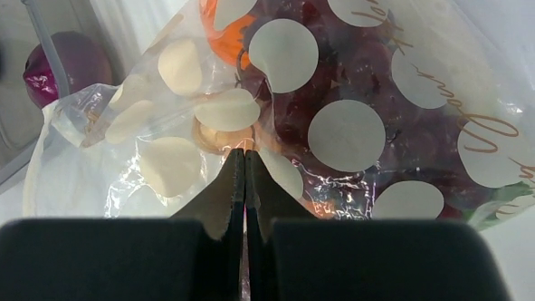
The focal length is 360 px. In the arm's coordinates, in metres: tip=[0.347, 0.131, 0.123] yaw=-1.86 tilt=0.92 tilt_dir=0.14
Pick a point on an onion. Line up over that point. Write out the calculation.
Onion: pixel (85, 63)
Going straight down, the gripper lands at: (322, 131)
Gap right in the image ≈ -0.187 m
Gap up in the image ≈ 0.053 m
Image right, in the arm's axes = (cos(yaw), sin(yaw)) = (cos(-1.86), sin(-1.86)) = (-0.285, -0.958)
Image up, in the arm's axes = (-sin(yaw), cos(yaw)) = (0.958, -0.285)
Move = gap right * image right + gap up * image up = -0.187 * (-0.285, -0.958) + 0.053 * (0.958, -0.285) = (0.104, 0.164) m
Target = tip + move = (0.347, 0.131) + (0.104, 0.164) = (0.451, 0.295) m
Length of the move = sqrt(0.104^2 + 0.164^2) = 0.194 m
Lined up to begin with (within 0.02 m)? 0.194 >= 0.02, so no
